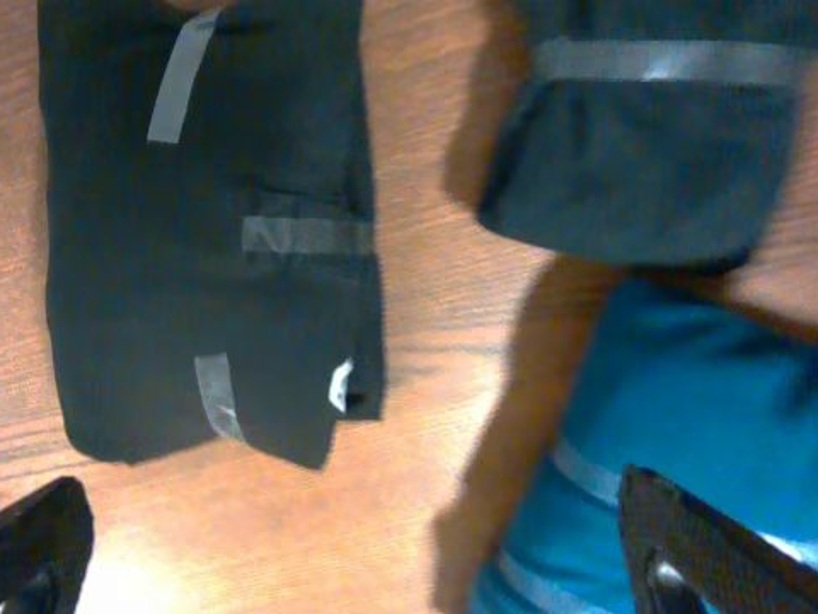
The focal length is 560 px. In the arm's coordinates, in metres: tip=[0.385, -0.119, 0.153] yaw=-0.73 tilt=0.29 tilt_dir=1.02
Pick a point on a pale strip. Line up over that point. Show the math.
Pale strip: at (663, 62)
Spot straight below the gripper: (348, 350)
Offset right in the picture ~ 0.111 m
Offset up in the picture ~ 0.106 m
Picture right, in the arm's axes = (cos(yaw), sin(yaw)) = (cos(-0.73), sin(-0.73)) = (0.745, -0.667)
Picture up, in the arm's axes = (-sin(yaw), cos(yaw)) = (0.667, 0.745)
Move = offset right * picture right + offset up * picture up = 0.111 * (0.745, -0.667) + 0.106 * (0.667, 0.745) = (0.153, 0.005) m
Goal = tip + move = (0.385, -0.119) + (0.153, 0.005) = (0.538, -0.114) m
Distance to move = sqrt(0.153**2 + 0.005**2) = 0.153 m
Lined up to begin with (within 0.02 m)? 0.153 >= 0.02, so no
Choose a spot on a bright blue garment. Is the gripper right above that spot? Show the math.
Bright blue garment: at (692, 461)
Spot straight below the gripper: (348, 350)
Offset right in the picture ~ 0.126 m
Offset up in the picture ~ -0.036 m
Picture right, in the arm's axes = (cos(yaw), sin(yaw)) = (cos(-0.73), sin(-0.73)) = (0.745, -0.667)
Picture up, in the arm's axes = (-sin(yaw), cos(yaw)) = (0.667, 0.745)
Move = offset right * picture right + offset up * picture up = 0.126 * (0.745, -0.667) + (-0.036) * (0.667, 0.745) = (0.070, -0.111) m
Goal = tip + move = (0.385, -0.119) + (0.070, -0.111) = (0.455, -0.230) m
Distance to move = sqrt(0.070**2 + (-0.111)**2) = 0.131 m
Lined up (within 0.02 m)? 0.131 >= 0.02, so no
